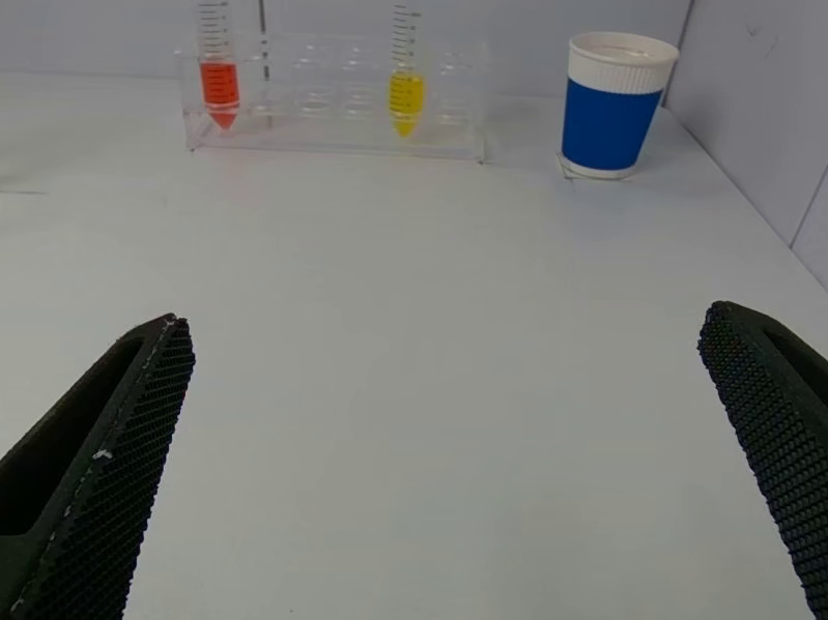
Input: Is the test tube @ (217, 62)'s pixel x-coordinate greater than half the image width?
Output: no
Input: If the photo is rotated 180 degrees, on which side of the cup does the test tube appear, left or right?
Output: right
Input: If the camera pans left, does the cup leave the frame earlier or later than whatever is at the centre right now?
Output: earlier
